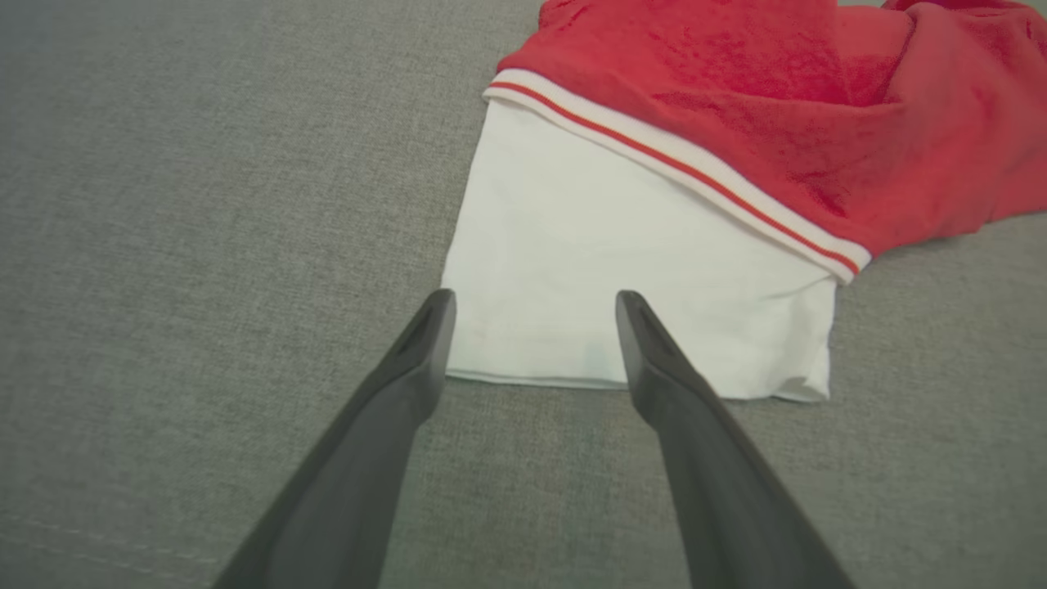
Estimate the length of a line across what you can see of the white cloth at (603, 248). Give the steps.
Real size ≈ 12.9 cm
Edges: (454, 237), (814, 264)
Apparent size = √((814 − 454)² + (264 − 237)²) = 361 px
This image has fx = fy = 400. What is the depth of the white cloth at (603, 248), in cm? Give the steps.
Distance = focal length × real size ÷ apparent size = 400 × 12.9 ÷ 361 = 14.3 cm
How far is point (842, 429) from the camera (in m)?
0.126
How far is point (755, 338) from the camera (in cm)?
13.1
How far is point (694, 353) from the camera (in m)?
0.127
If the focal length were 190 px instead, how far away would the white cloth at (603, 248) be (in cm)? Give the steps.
Distance = focal length × real size ÷ apparent size = 190 × 12.9 ÷ 361 = 6.8 cm
